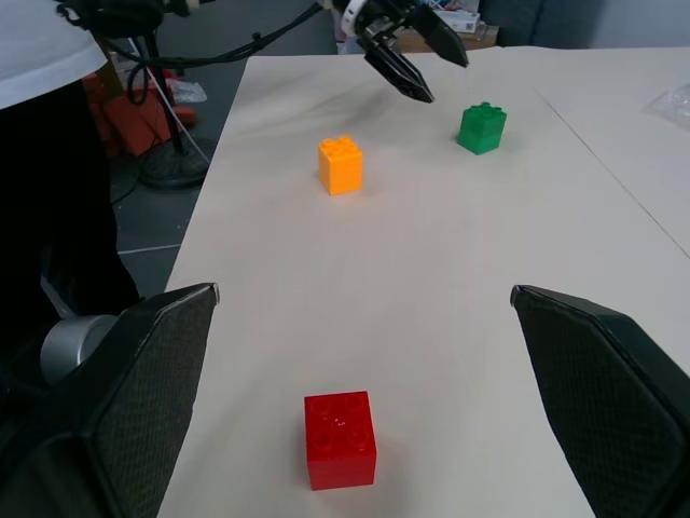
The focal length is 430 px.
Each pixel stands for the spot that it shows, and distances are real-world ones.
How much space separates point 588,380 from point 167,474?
7.3cm

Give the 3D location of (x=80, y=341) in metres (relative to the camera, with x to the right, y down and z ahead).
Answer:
(-0.222, 0.071, 0.361)

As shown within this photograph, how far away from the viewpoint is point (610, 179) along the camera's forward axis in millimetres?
393

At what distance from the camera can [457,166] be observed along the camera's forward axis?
40.9cm

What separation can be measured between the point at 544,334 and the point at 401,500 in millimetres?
148

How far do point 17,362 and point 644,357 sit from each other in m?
0.412

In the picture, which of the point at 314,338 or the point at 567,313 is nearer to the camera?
the point at 567,313

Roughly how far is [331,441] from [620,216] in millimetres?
318

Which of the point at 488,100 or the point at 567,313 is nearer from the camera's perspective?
the point at 567,313

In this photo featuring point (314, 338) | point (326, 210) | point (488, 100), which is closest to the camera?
point (314, 338)

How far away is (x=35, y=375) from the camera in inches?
13.48

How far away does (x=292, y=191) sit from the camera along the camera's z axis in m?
0.377

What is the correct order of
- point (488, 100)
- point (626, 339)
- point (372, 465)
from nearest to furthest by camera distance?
1. point (626, 339)
2. point (372, 465)
3. point (488, 100)

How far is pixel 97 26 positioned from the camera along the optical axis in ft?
1.150

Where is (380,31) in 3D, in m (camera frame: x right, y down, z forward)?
(0.036, -0.203, 0.379)

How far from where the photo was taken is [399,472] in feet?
0.673

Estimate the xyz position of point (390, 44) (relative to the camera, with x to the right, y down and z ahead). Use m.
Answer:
(0.047, -0.195, 0.386)

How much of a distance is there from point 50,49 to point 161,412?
59.4 centimetres

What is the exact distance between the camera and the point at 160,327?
71mm

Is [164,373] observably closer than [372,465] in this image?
Yes

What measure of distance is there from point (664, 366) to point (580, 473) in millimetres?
25

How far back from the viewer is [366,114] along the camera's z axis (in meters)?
0.482

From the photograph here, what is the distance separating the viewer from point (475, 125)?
41.3 centimetres
